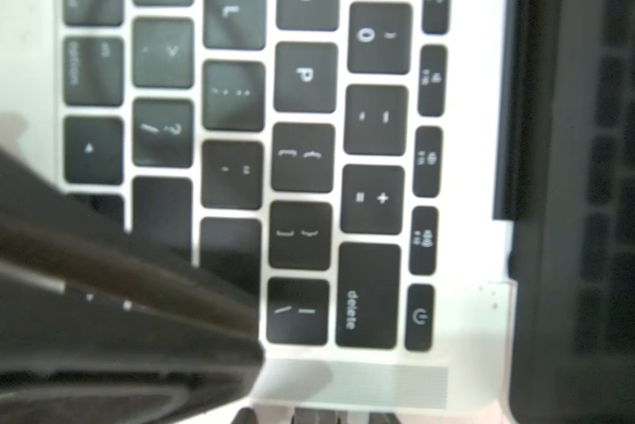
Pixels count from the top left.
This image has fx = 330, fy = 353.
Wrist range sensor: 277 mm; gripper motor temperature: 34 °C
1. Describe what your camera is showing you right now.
A silver laptop with black keys is seen from above, turned sideways, with a dark gripper reaching in from the lower left.
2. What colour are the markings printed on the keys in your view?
White or pale grey
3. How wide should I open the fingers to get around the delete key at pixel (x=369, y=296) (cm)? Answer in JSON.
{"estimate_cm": 1.6}
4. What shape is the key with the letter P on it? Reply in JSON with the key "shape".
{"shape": "rounded square"}
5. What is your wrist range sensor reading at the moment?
My wrist range sensor reads 277 mm.
